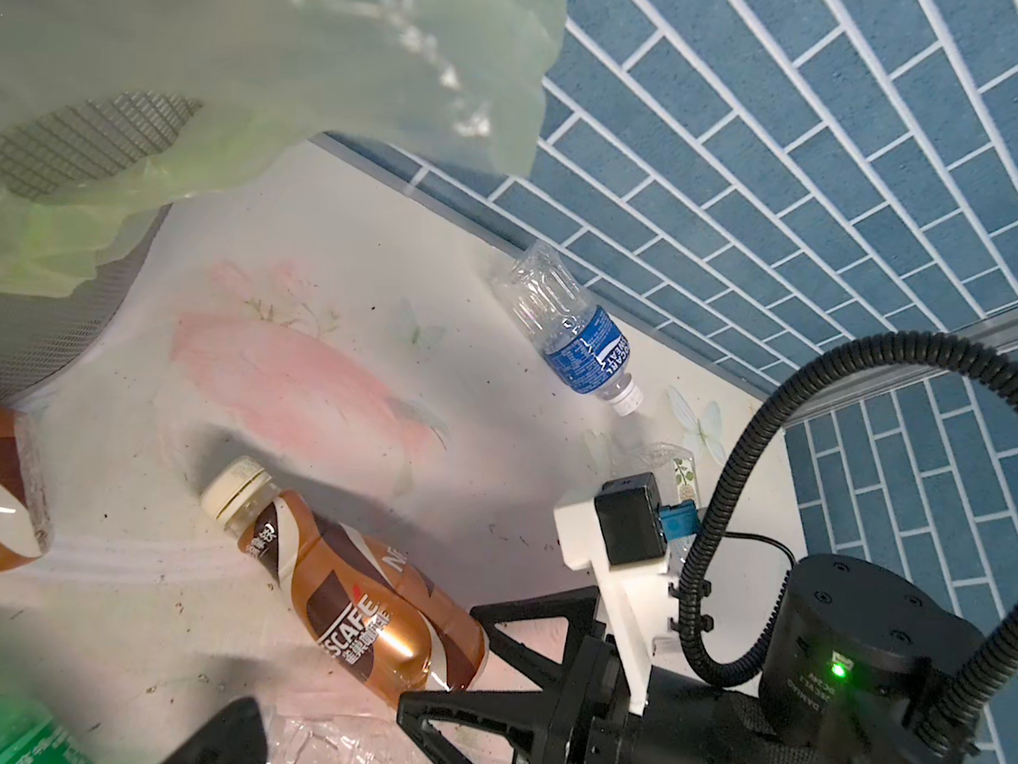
**Question:** Suppose a depth sensor's output is colored so far things are bright and near things are dark. Which of the beige cap at pixel (x=233, y=488) or the blue-labelled bottle at pixel (x=565, y=323) shows up darker?
**Answer:** the beige cap

**Question:** Would swinging the camera left bring the beige cap at pixel (x=233, y=488) closer to the middle of the image?
**Answer:** yes

**Question:** If a lamp at the camera lit two equally pale objects, which would get less light, the beige cap at pixel (x=233, y=488) or the blue-labelled bottle at pixel (x=565, y=323)?
**Answer:** the blue-labelled bottle

